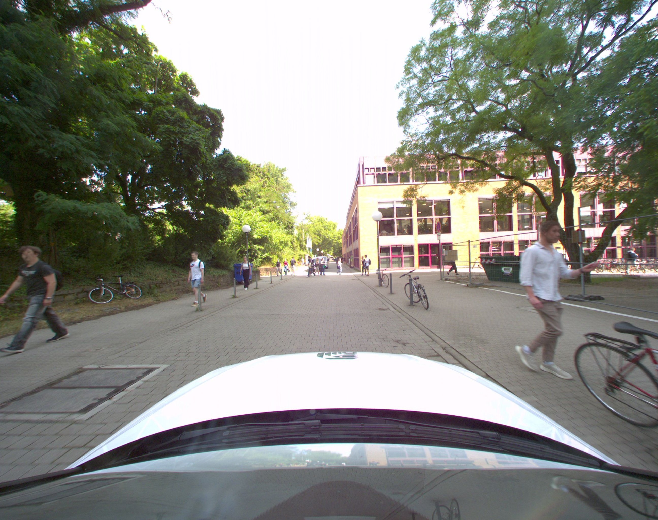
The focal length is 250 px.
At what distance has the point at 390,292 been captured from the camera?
33.9 feet

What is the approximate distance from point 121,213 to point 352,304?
756 centimetres

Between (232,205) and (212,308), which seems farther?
(232,205)

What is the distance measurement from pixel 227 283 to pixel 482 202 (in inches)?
1152

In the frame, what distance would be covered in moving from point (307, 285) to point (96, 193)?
9.99 m

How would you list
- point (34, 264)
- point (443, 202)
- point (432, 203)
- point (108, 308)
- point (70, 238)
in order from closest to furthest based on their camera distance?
point (34, 264) → point (108, 308) → point (70, 238) → point (432, 203) → point (443, 202)

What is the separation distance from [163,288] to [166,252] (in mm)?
2499

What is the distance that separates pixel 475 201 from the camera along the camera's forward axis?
26183mm

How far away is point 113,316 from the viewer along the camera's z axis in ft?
22.8

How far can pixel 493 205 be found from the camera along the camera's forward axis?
46.5 ft

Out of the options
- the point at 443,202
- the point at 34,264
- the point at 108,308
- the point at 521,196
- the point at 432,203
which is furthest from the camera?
the point at 443,202

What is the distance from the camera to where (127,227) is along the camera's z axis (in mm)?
7968

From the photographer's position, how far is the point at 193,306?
8437 mm

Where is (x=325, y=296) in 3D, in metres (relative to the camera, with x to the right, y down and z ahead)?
(-0.36, 1.57, 10.36)

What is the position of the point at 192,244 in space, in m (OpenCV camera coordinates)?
(-7.90, -0.77, 13.76)

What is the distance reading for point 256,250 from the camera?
24705 mm

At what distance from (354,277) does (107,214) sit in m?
16.2

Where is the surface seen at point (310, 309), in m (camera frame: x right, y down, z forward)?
(-0.72, 1.55, 7.58)

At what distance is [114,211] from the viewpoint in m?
7.06

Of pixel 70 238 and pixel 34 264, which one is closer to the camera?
pixel 34 264

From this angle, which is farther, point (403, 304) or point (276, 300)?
point (276, 300)

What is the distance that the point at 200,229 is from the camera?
13.7m

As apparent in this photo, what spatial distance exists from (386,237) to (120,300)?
22237 millimetres
